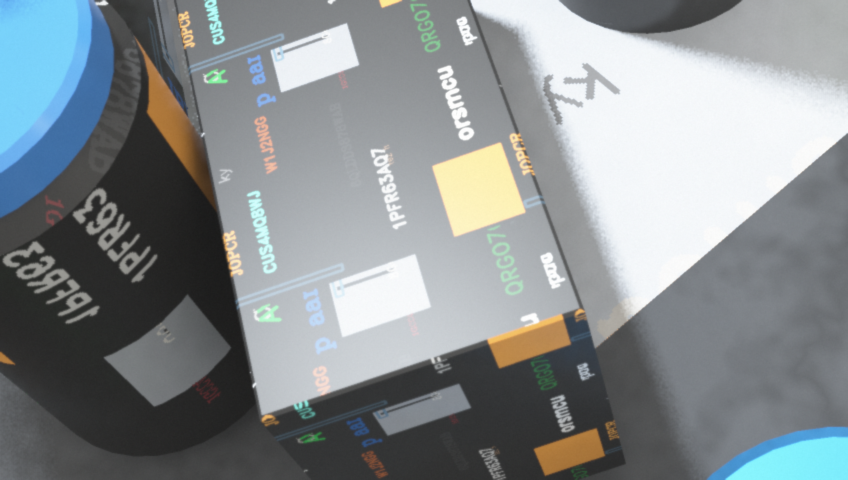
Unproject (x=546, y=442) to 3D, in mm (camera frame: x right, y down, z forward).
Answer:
(29, 48, 320)

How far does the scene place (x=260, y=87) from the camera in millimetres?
315

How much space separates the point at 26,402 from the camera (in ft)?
1.297

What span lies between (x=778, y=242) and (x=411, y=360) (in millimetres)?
140

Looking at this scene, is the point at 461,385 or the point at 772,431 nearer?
the point at 461,385

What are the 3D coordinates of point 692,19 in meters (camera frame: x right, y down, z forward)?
(0.081, -0.067, 0.405)

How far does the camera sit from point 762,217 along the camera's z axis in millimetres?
372

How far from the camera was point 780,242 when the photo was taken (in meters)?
0.367

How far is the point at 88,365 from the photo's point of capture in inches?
12.59

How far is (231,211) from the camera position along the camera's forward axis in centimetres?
30.0

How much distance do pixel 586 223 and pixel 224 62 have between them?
0.389 ft

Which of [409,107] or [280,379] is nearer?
[280,379]

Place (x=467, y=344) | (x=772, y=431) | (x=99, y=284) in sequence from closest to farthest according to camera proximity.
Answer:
(x=467, y=344) < (x=99, y=284) < (x=772, y=431)

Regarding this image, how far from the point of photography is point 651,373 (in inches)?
14.03

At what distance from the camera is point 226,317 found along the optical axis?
34.1 cm

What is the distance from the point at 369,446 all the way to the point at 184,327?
61 mm

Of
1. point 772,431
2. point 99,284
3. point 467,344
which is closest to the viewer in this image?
point 467,344

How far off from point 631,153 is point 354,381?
0.150 m

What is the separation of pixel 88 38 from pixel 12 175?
0.033 m

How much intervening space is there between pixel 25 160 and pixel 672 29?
0.216 m

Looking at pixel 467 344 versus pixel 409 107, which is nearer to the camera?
pixel 467 344

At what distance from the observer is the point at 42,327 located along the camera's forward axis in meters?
0.301

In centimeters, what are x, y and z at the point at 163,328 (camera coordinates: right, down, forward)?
(-6.2, 2.1, 32.2)
